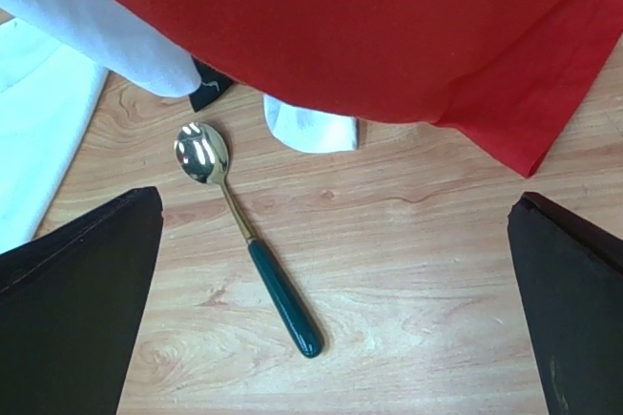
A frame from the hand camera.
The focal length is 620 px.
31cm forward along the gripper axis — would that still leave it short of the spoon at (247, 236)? no
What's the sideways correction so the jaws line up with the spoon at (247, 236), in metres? left: 0.059m
